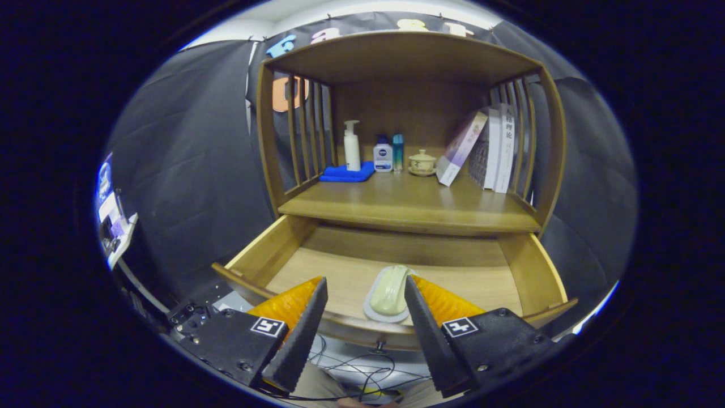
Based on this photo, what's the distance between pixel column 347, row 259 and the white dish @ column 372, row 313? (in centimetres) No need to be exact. That's roughly 16 centimetres.
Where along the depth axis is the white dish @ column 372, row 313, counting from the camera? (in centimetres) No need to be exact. It's 23 centimetres away.
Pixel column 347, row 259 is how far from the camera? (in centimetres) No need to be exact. 37 centimetres from the camera.
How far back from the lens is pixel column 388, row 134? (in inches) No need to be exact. Its depth is about 22 inches.
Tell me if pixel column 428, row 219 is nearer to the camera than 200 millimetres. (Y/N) N
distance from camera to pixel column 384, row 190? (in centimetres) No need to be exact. Approximately 43 centimetres.
